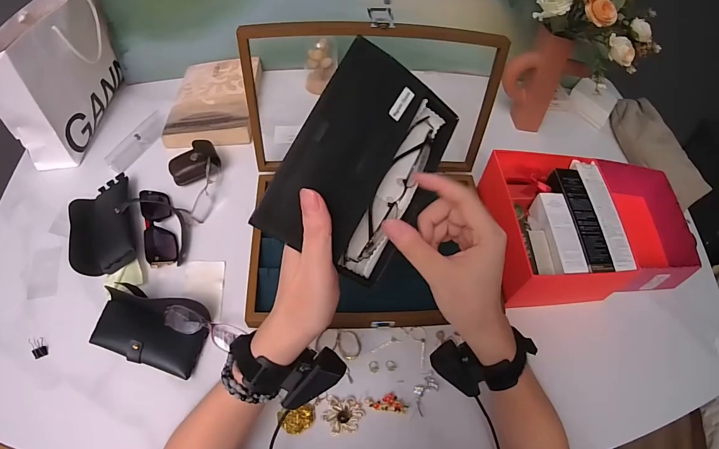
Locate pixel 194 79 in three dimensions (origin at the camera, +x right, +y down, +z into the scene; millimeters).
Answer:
(-348, -320, 745)

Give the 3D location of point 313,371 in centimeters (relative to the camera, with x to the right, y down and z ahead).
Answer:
(-3.6, 12.5, 31.2)

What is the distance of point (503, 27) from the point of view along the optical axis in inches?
29.91

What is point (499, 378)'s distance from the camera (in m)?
0.326

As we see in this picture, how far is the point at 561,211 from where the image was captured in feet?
1.705

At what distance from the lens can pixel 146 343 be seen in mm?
438

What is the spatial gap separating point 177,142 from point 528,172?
0.635m

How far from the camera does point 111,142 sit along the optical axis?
2.200 ft

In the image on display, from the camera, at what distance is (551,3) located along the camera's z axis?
500 millimetres

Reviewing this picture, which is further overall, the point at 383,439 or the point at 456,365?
the point at 383,439

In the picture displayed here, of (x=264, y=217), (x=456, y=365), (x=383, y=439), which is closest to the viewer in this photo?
(x=264, y=217)

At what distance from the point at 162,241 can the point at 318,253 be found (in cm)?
40.9

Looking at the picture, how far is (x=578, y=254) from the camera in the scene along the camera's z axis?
48.1 centimetres

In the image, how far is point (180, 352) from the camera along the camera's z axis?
1.461ft

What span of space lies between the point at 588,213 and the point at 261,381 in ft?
1.690

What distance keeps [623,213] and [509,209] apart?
23.1 centimetres

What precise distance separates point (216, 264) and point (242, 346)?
27.1 cm

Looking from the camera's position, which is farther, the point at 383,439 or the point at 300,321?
the point at 383,439

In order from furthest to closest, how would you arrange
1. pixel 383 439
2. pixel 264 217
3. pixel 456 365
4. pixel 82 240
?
pixel 82 240 → pixel 383 439 → pixel 456 365 → pixel 264 217

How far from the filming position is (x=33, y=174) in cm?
61.3

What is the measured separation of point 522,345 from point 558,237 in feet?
0.735

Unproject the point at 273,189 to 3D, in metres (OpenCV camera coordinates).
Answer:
(-0.059, -0.024, 0.264)
